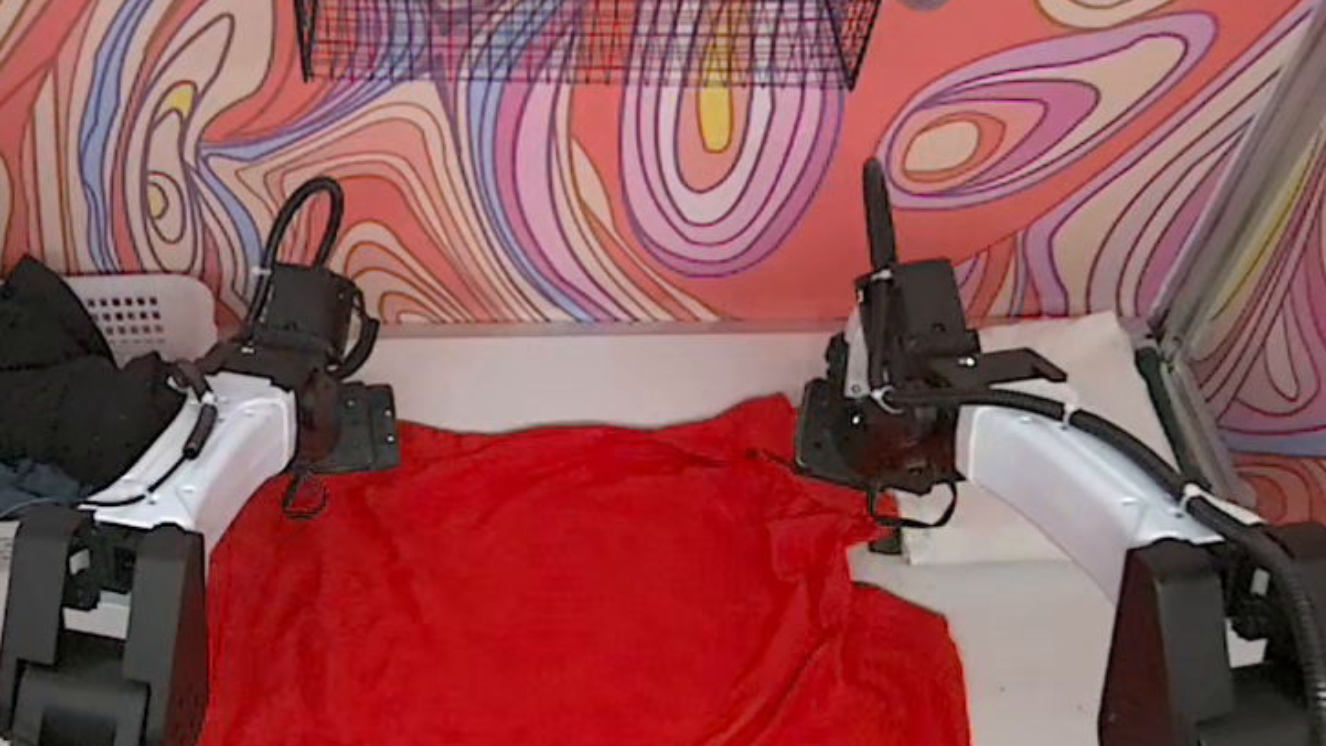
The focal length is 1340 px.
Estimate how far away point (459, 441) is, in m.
1.14
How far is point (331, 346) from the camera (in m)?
0.95
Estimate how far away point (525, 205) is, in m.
1.19
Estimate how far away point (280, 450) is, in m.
0.83
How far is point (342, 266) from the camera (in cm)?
124.0
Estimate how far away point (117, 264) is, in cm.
123.0
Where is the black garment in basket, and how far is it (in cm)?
(32, 361), 107.9 cm
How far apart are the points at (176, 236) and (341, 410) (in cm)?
28.8
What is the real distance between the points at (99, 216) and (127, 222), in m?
0.02
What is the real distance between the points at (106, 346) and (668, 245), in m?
0.51
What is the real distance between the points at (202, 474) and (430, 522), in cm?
38.0
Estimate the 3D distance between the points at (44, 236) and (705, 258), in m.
0.60
